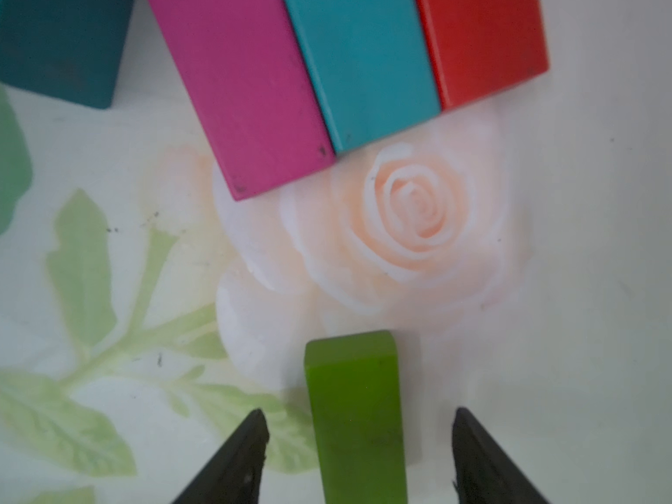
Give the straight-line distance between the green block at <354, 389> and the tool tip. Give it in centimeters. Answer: 0.9 centimeters
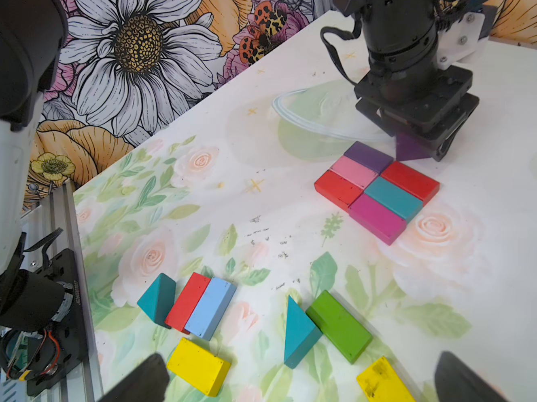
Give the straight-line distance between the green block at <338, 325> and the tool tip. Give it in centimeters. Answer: 16.8 centimeters
